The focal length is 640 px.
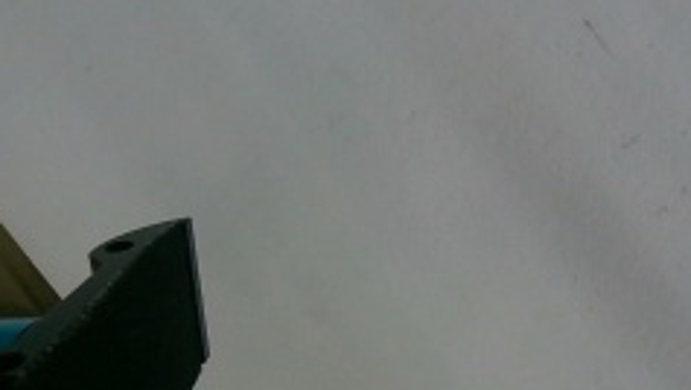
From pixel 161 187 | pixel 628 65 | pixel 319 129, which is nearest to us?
pixel 628 65

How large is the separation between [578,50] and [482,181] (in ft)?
0.193

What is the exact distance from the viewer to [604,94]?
22.0 centimetres

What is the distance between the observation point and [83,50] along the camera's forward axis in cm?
27.2

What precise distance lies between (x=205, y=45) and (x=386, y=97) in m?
0.075

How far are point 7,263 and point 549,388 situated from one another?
0.376m

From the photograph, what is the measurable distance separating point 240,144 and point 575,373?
6.22 inches

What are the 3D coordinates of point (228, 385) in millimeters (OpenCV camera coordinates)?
(-48, 80, 270)

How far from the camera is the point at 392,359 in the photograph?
0.822 ft

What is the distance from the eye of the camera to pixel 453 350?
0.799 feet

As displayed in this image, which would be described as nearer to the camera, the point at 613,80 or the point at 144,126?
the point at 613,80

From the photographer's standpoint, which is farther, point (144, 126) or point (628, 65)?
point (144, 126)

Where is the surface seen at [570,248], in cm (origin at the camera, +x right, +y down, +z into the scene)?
(8.4, 2.0, 22.8)

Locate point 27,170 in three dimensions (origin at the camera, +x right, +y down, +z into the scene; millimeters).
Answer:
(-133, -10, 285)

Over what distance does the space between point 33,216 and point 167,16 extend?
0.105 m

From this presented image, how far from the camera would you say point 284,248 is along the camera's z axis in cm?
25.7

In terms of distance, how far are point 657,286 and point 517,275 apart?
0.168ft

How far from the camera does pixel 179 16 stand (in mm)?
260

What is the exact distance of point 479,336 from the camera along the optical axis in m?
0.240

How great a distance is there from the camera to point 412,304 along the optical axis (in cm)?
24.6

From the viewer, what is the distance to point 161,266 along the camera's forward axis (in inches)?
3.63

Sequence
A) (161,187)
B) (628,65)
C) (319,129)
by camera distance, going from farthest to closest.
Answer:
1. (161,187)
2. (319,129)
3. (628,65)

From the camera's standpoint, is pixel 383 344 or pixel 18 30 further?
pixel 18 30
